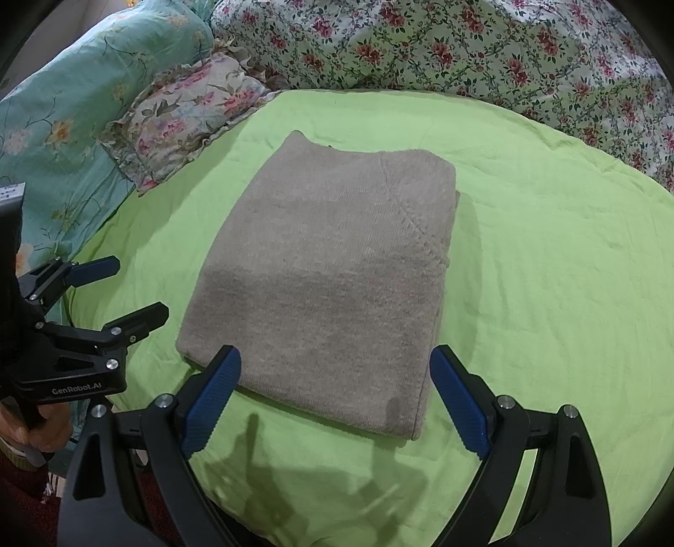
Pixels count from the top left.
Query: Report the point-to-point distance between the spot at column 263, row 276 and the spot at column 377, row 361.
Options: 3 inches | 4 inches | 2 inches
Result: 4 inches
Query: What's the z-distance of the spot at column 492, row 335 from the camera?
Options: 4 inches | 8 inches | 14 inches
Result: 8 inches
Query: What's the camera's distance to the spot at column 264, row 398?
Options: 8 inches | 37 inches | 80 inches | 17 inches
Result: 8 inches
Query: Say the depth of the spot at column 360, row 337.
Options: 5 inches | 3 inches | 2 inches | 7 inches
Result: 7 inches
Query: Need the farther of the spot at column 153, row 183 and the spot at column 377, row 361 from the camera.
Options: the spot at column 377, row 361 | the spot at column 153, row 183
Result: the spot at column 153, row 183
Query: How far is the spot at column 260, row 230 away from the spot at column 264, row 398?
Options: 12 inches | 6 inches
Result: 6 inches
Query: How far away from the viewer does the spot at column 260, row 230 sit?
Options: 4 inches | 6 inches | 9 inches | 3 inches
Result: 9 inches
